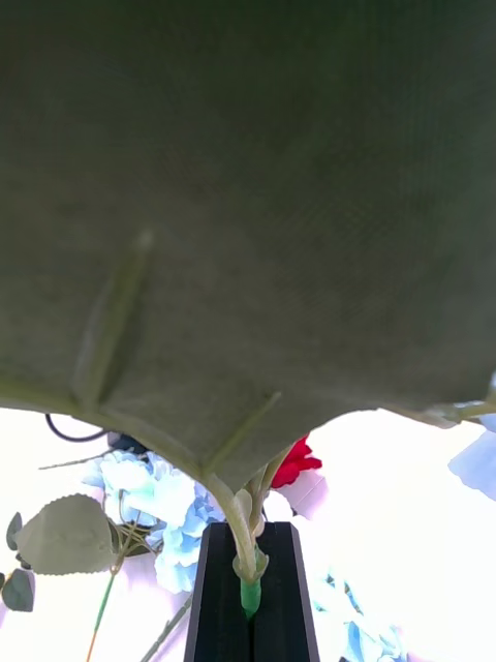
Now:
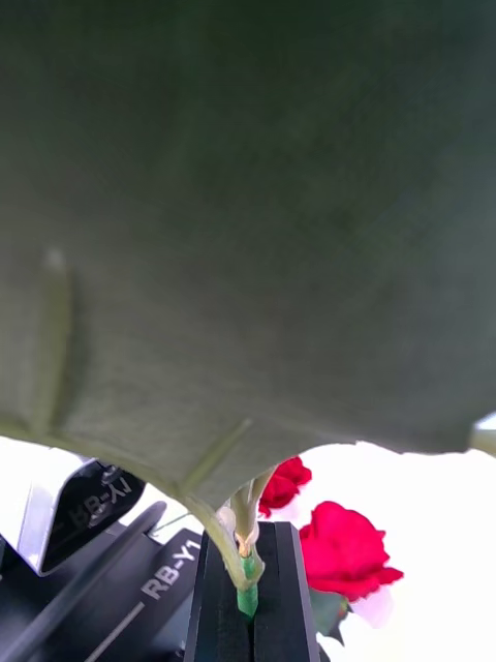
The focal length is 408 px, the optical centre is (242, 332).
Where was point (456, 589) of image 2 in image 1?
[365, 471]
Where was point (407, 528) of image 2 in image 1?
[331, 428]
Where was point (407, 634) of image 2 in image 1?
[324, 509]
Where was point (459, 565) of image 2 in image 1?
[370, 453]
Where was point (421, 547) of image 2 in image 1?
[340, 443]
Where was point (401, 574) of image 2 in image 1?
[319, 462]
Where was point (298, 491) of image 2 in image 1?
hidden
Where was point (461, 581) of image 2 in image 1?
[370, 466]
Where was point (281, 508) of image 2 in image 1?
hidden
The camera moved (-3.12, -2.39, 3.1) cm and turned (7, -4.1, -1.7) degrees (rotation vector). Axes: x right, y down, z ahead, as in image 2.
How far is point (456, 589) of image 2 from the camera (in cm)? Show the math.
Same point in image 1: (365, 471)
Lens distortion: small
Corrected for the turn = (365, 471) rotated by (-7, 4.1, 1.7) degrees = (400, 538)
Shift in x = 400 - 456 = -56 px
Pixels from centre = 400 - 242 = 158 px
Depth = (focal length * move right - pixels from centre * move ahead) / shift = (408 * (-3.12) - 158 * 3.1) / (-56) = (-1272.96 - 489.8) / (-56) = -1762.76 / (-56) = 31.5 cm
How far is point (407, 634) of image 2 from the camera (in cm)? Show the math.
Same point in image 1: (324, 509)
Lens distortion: too large to triangulate
Estimated depth ≈ 30.0 cm
